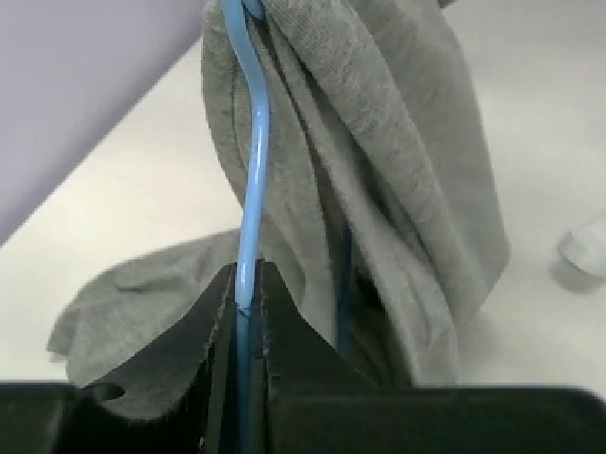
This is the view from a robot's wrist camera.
The photo places the point at (546, 162) at a depth of 45.7 centimetres.
Of the point at (529, 382) and the point at (314, 106), the camera is farther from the point at (529, 382).
The depth of the point at (216, 354) is 9.2 centimetres.
A straight line from the point at (208, 433) to the point at (37, 330) would be 54.4 centimetres long.
The distance between the lens and the point at (89, 250) is 59.3 centimetres.
